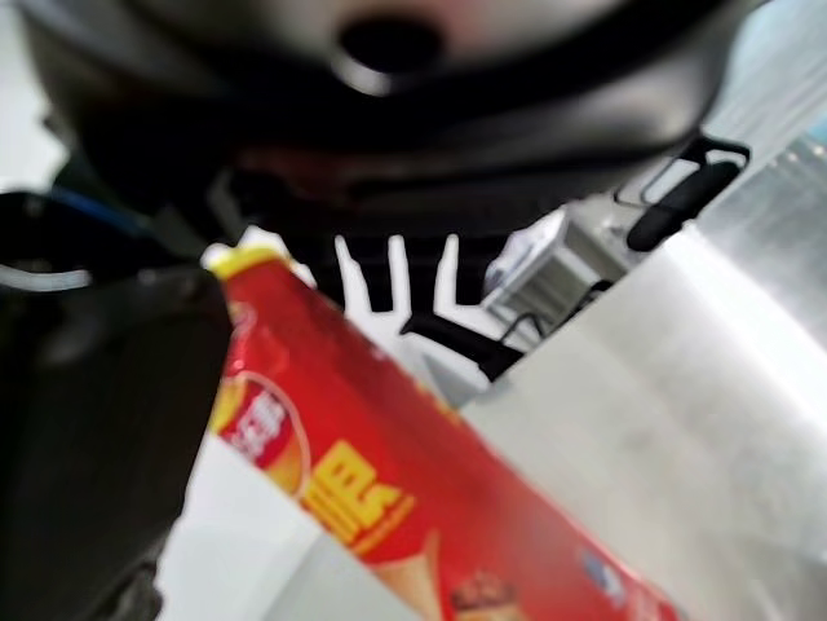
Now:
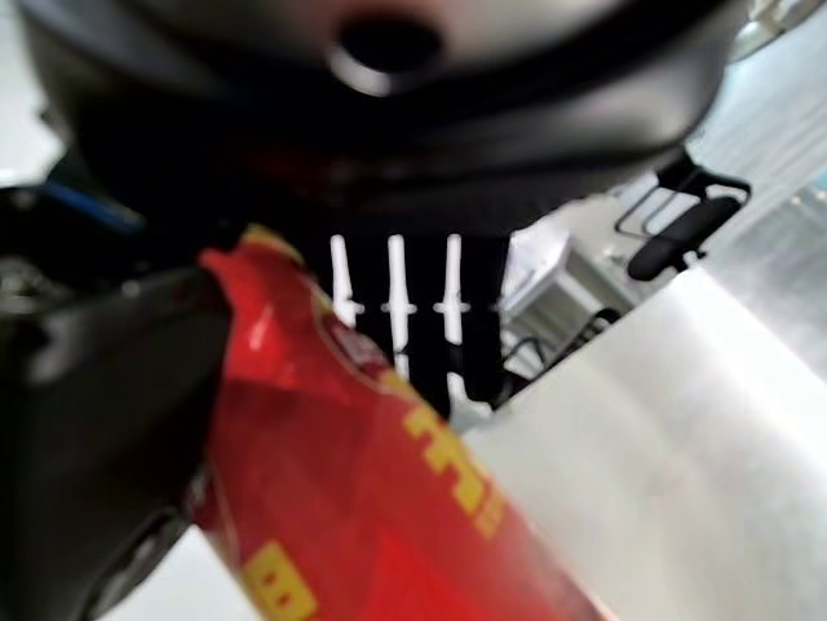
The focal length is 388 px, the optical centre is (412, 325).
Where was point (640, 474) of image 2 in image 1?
[626, 427]
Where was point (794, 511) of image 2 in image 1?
[754, 445]
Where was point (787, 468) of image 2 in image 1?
[751, 410]
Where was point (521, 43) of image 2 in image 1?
on the gripper
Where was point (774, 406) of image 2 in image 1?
[744, 357]
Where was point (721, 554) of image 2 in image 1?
[692, 487]
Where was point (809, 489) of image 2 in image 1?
[769, 426]
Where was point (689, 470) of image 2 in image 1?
[668, 419]
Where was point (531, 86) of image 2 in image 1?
on the gripper
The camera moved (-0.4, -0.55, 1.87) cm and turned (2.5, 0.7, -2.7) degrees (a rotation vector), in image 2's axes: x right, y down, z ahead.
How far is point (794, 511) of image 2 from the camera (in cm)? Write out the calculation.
Same point in image 1: (754, 445)
Lens distortion: small
Corrected for the turn = (754, 445) rotated by (-2.5, -0.7, 2.7) degrees = (744, 478)
Disparity in x = 744 − 794 = -50 px
Pixels from centre = 744 − 412 = 332 px
Depth = (focal length × move right − pixels from centre × move ahead) ÷ disparity = (388 × (-0.4) − 332 × 1.87) ÷ (-50) = (-155.2 − 620.84) ÷ (-50) = -776.04 ÷ (-50) = 15.5 cm
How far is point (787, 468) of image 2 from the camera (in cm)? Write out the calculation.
Same point in image 1: (751, 410)
Lens distortion: small
Corrected for the turn = (751, 410) rotated by (-2.5, -0.7, 2.7) degrees = (742, 443)
Disparity in x = 742 − 787 = -45 px
Pixels from centre = 742 − 412 = 330 px
Depth = (focal length × move right − pixels from centre × move ahead) ÷ disparity = (388 × (-0.4) − 330 × 1.87) ÷ (-45) = (-155.2 − 617.1) ÷ (-45) = -772.3 ÷ (-45) = 17.2 cm
